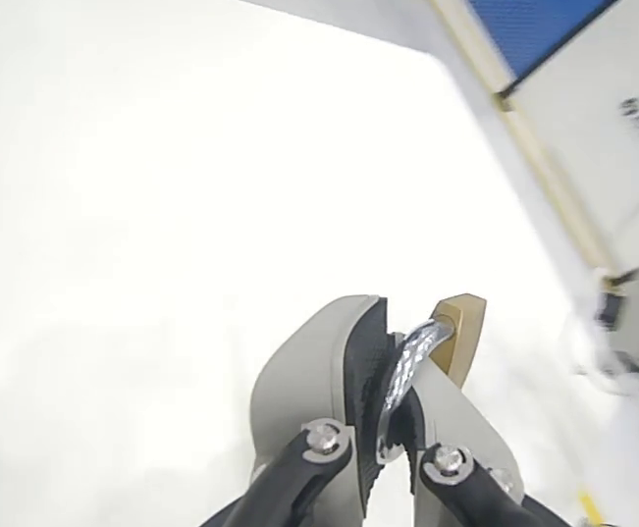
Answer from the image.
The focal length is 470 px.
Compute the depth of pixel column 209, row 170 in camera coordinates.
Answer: ~35.7 cm
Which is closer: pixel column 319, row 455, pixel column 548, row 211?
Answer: pixel column 319, row 455
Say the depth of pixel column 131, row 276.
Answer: ~28.2 cm
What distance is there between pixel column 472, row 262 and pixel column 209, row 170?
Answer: ~31.1 cm
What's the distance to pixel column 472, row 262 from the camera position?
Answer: ~53.1 cm
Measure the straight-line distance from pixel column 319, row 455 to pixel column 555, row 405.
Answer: ~52.3 cm
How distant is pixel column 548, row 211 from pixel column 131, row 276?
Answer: ~309.1 cm
